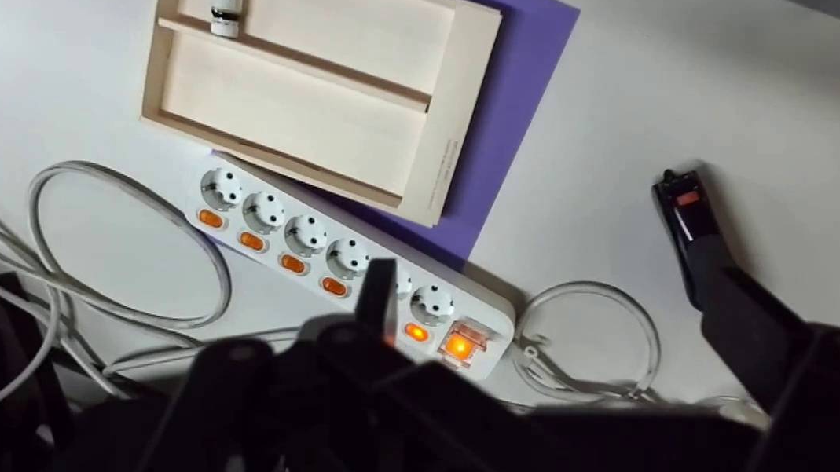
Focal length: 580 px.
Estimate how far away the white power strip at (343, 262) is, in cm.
50.8
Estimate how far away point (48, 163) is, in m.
0.566
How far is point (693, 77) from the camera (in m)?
0.463
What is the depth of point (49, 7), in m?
0.523
